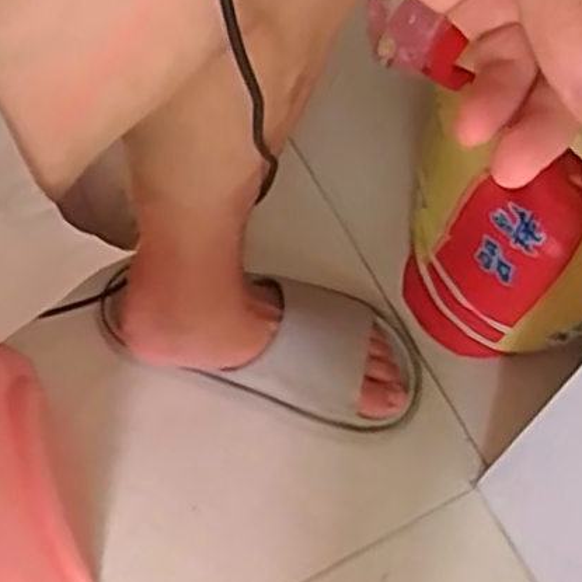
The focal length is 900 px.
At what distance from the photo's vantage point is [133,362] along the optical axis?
0.758 meters

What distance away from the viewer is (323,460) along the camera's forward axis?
0.724m

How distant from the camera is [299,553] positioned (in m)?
0.706

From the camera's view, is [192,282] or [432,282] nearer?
[192,282]

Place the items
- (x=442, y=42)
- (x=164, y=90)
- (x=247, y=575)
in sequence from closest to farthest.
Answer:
1. (x=164, y=90)
2. (x=442, y=42)
3. (x=247, y=575)

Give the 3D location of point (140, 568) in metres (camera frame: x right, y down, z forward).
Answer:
(-0.114, 0.211, 0.703)

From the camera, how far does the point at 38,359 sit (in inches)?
29.70

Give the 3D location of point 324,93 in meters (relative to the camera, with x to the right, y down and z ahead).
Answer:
(0.032, -0.190, 0.858)

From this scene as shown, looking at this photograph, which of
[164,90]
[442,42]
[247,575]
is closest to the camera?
[164,90]

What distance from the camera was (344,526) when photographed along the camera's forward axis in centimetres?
71.1

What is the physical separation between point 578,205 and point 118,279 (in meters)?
0.357

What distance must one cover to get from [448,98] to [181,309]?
25.2cm

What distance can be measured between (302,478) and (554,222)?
0.923 feet

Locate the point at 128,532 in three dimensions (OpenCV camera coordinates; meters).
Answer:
(-0.125, 0.186, 0.714)

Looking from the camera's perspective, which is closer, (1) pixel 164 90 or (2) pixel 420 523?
(1) pixel 164 90

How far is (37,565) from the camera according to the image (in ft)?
2.087

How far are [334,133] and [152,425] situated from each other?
0.327 m

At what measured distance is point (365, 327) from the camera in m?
0.748

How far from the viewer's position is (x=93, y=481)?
0.727 m

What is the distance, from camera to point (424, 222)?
77.1 cm

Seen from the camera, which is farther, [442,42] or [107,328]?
[107,328]

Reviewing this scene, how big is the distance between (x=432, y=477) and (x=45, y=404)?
0.315 meters

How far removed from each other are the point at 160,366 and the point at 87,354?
2.70 inches
